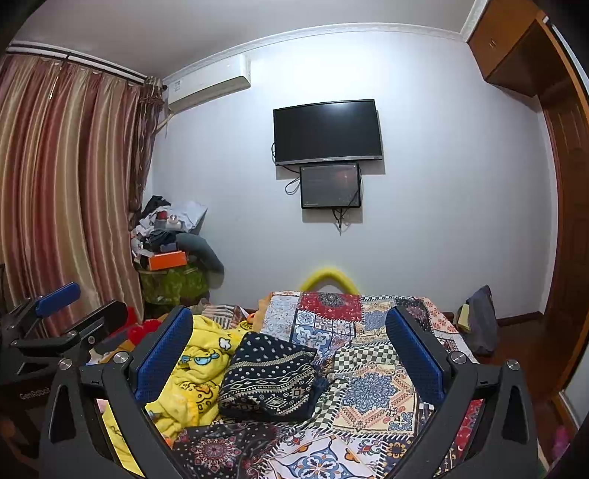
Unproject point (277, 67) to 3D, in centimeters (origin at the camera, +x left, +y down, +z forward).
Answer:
(11.7, -134.7, 142.6)

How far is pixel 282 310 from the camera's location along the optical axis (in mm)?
751

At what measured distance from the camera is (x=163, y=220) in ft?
4.91

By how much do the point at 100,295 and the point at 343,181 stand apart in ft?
6.04

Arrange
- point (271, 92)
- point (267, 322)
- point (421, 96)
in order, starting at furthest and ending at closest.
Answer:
point (271, 92) > point (421, 96) > point (267, 322)

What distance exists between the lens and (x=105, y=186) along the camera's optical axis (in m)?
1.24

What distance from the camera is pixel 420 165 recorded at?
128.9 centimetres

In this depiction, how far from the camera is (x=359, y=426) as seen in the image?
31.9 centimetres

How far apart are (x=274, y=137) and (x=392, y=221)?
96.3 cm

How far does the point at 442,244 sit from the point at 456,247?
0.12 meters

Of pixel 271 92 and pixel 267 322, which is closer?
pixel 267 322

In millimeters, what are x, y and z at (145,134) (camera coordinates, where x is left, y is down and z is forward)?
(1350, -971, 1620)

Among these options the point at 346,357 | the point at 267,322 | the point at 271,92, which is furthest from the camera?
the point at 271,92

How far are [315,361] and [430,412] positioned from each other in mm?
386

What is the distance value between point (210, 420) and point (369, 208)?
1385mm

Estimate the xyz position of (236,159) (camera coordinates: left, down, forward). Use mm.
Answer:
(434, -600, 1616)

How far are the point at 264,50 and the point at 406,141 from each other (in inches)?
53.43

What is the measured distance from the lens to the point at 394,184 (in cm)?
135.5

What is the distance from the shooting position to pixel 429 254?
134.8cm

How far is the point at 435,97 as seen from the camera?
3.837 feet

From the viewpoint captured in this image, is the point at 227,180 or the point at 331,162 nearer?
the point at 331,162

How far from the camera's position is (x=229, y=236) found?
1.71 meters

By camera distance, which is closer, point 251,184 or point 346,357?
point 346,357
